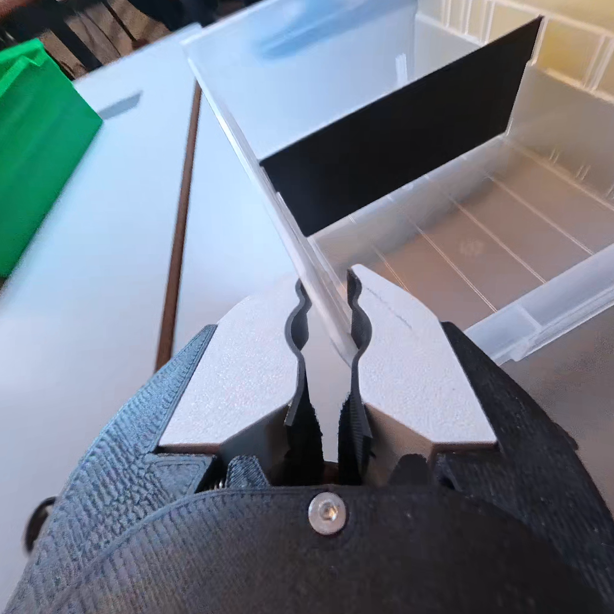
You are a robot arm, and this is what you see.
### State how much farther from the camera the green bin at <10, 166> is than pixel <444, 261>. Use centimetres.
16.7 centimetres behind.

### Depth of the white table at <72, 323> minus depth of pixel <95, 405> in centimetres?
By about 5.0 centimetres.

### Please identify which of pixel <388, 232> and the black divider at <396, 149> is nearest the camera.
The black divider at <396, 149>.

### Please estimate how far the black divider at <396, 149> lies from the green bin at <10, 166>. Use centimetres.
Best guess: 44.1 centimetres.

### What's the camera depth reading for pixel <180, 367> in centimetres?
About 8.4 centimetres from the camera.

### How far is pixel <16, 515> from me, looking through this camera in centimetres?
About 26.5 centimetres from the camera.

